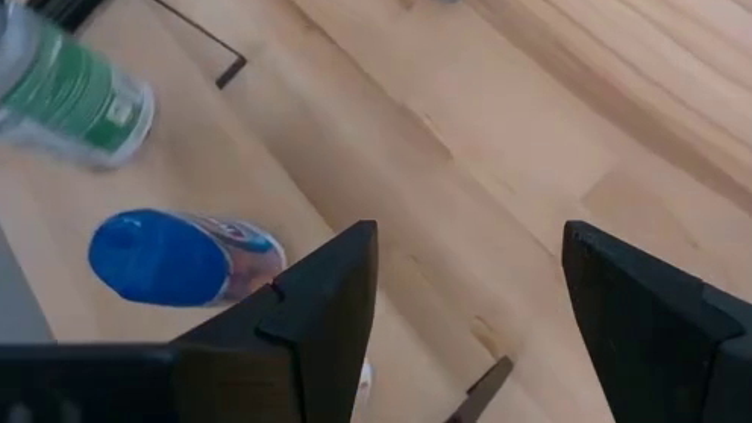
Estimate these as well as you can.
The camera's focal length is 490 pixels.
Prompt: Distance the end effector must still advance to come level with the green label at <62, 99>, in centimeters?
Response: about 15.0 centimeters

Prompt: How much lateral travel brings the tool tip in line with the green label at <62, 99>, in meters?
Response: 0.201 meters to the left

